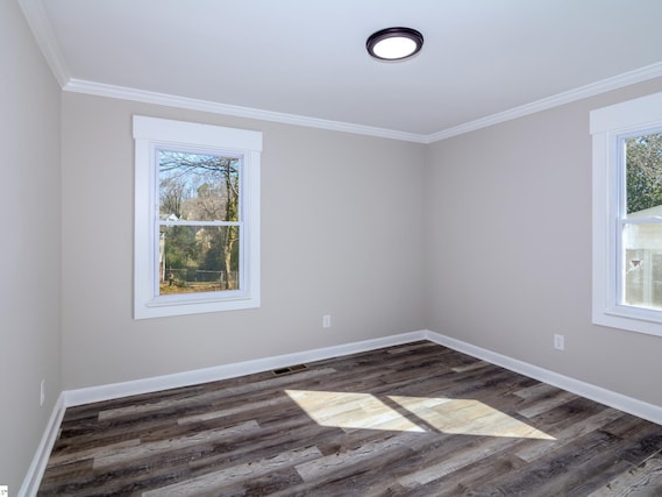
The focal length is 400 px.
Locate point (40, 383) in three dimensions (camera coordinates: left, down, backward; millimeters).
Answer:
(1682, 782, -2368)

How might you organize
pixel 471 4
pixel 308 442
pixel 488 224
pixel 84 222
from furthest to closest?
pixel 488 224
pixel 84 222
pixel 308 442
pixel 471 4

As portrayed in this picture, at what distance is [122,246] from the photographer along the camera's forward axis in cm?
325

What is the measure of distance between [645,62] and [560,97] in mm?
653

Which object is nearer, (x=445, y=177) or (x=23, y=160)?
(x=23, y=160)

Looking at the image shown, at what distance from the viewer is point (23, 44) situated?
6.70 feet

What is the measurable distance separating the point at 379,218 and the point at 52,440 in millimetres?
3347

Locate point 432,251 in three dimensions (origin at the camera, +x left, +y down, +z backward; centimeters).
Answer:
(-120, 4, -467)

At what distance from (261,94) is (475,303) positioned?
2.90 metres

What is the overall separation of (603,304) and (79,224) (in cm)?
406

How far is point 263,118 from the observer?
3763mm

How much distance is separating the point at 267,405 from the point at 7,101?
243 cm

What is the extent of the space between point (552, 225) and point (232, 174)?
114 inches

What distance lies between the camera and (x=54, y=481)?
217 centimetres

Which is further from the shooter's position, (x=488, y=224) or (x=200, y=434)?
(x=488, y=224)

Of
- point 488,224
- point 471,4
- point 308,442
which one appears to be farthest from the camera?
point 488,224

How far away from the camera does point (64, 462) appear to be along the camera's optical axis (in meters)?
2.34

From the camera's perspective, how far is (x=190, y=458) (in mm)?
2390

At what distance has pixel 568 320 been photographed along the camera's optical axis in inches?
127

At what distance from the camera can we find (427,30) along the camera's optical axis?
2.23m

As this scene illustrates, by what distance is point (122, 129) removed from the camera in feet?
10.6

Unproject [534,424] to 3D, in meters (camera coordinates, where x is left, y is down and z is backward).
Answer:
(-1.41, 1.21, -2.69)
